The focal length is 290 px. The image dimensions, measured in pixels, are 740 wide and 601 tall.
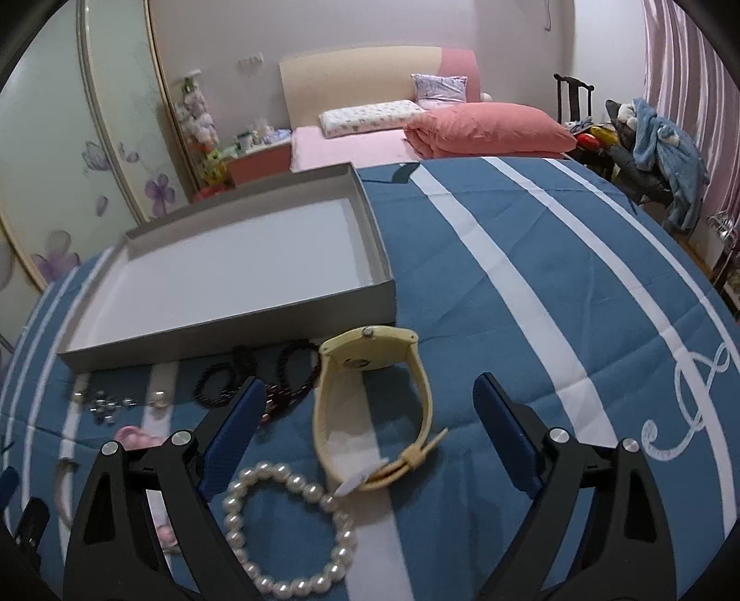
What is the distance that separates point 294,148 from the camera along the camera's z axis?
58.06 inches

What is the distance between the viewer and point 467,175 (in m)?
0.315

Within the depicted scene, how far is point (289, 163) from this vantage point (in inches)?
65.53

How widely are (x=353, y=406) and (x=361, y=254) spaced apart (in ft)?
0.396

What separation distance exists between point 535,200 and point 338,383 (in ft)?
0.920

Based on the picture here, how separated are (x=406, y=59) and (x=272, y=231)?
207.5 centimetres

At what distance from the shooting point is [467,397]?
0.442 ft

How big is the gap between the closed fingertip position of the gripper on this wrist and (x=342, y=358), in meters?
0.018

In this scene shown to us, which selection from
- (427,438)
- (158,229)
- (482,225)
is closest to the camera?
(427,438)

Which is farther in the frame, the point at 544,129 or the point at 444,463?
the point at 544,129

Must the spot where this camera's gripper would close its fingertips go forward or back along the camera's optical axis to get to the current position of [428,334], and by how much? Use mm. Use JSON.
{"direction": "forward", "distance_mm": 36}

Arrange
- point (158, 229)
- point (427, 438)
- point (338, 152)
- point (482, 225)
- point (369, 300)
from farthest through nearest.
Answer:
point (338, 152)
point (158, 229)
point (482, 225)
point (369, 300)
point (427, 438)

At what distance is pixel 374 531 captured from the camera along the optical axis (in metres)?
0.094

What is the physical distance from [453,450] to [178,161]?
2.336 meters

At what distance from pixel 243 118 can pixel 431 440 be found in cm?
225.5

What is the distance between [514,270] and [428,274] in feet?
0.220

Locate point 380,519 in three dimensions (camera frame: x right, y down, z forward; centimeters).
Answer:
(0.5, 9.7, 9.8)

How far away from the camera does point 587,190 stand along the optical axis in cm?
29.0

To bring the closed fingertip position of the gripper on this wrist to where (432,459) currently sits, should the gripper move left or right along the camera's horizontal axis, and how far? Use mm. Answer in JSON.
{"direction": "right", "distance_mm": 28}

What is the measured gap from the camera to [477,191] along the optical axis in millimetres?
284

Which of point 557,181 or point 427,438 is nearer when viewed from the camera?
point 427,438

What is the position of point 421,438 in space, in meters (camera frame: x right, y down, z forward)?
(0.022, 0.059, 0.111)

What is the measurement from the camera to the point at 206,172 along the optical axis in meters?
1.652

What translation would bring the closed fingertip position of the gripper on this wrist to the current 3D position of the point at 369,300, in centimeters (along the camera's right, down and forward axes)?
(-0.1, -3.6, 3.0)

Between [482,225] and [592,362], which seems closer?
[592,362]

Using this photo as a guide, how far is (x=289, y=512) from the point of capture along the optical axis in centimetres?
10.2

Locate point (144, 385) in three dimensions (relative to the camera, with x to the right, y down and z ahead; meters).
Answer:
(-0.165, 0.063, 0.154)
